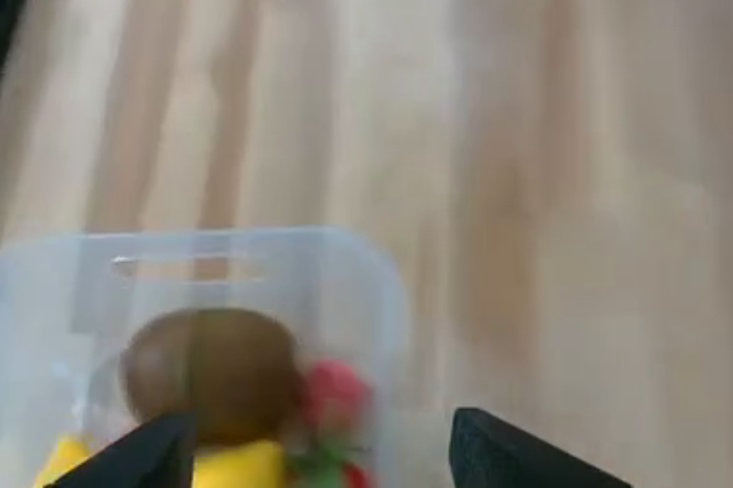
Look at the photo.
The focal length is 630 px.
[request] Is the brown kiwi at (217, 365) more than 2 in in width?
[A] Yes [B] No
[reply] A
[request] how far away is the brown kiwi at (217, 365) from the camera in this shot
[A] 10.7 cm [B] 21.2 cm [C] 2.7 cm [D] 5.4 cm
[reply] B
